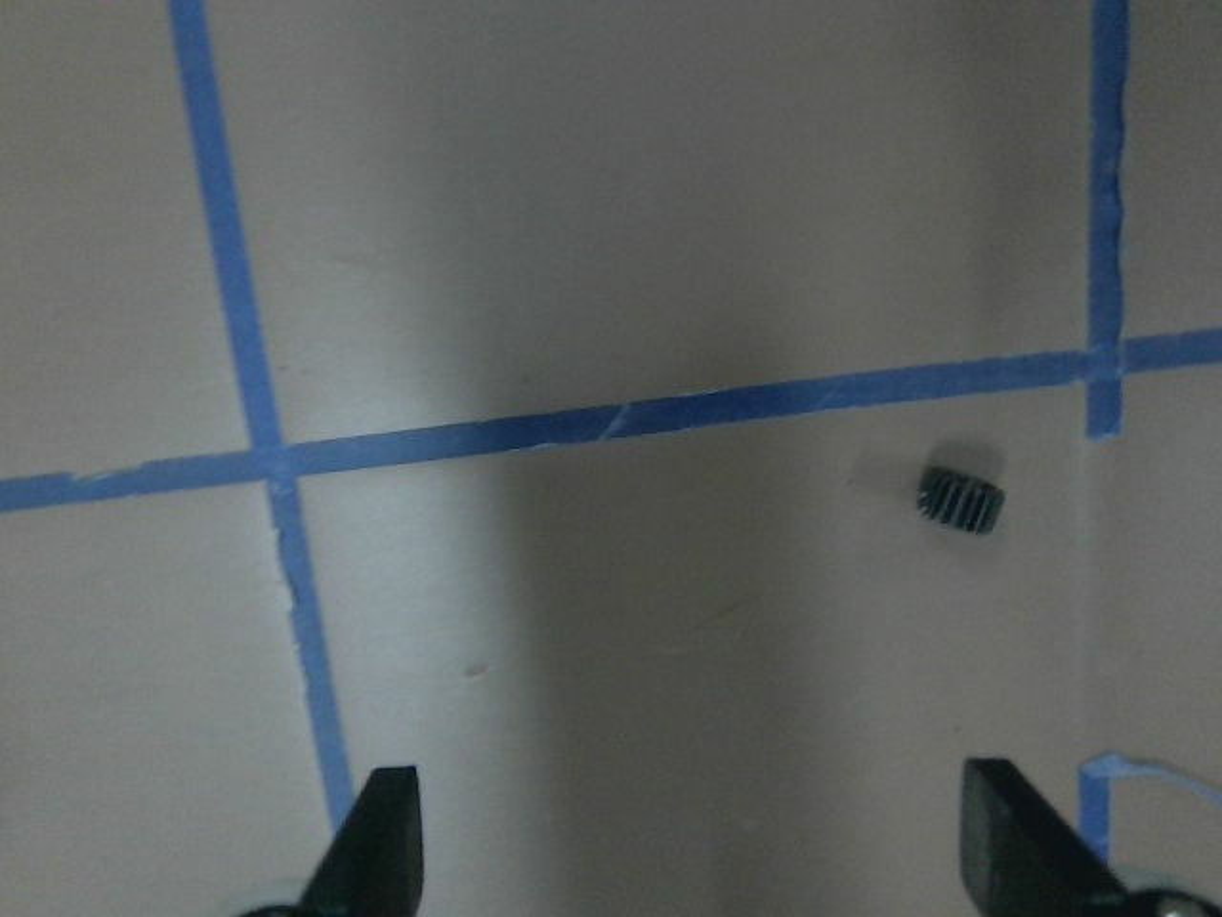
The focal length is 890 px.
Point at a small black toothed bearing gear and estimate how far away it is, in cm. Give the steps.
Pixel: (959, 499)
Opposite edges: (919, 486), (999, 513)
Apparent span = sqrt((999 - 919)**2 + (513 - 486)**2) = 84 px
Actual span ~ 2.4 cm
Depth = focal length * actual span / apparent span = 890 * 2.4 / 84 = 25.4 cm
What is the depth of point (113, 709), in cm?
28.8
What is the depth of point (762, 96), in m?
0.237
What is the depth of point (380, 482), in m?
0.266
